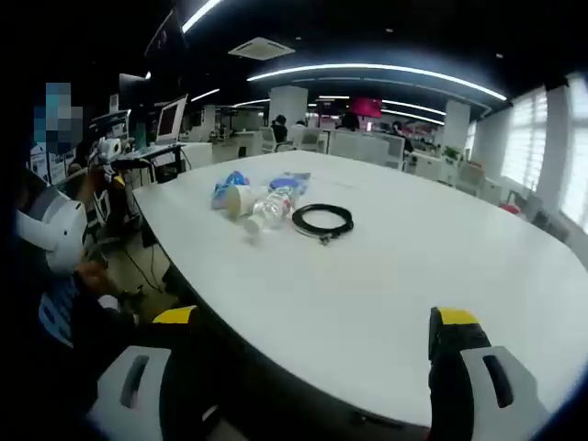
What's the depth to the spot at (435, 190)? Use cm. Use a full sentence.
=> From the lens, the spot at (435, 190) is about 79.3 centimeters away.
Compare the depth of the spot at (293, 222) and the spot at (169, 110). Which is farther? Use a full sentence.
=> Between the spot at (293, 222) and the spot at (169, 110), the object deeper in the scene is the spot at (169, 110).
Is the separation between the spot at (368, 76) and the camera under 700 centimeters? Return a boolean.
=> true
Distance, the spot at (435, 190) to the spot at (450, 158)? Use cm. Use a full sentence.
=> Measured in 3D, the distance from the spot at (435, 190) to the spot at (450, 158) is 286.6 centimeters.
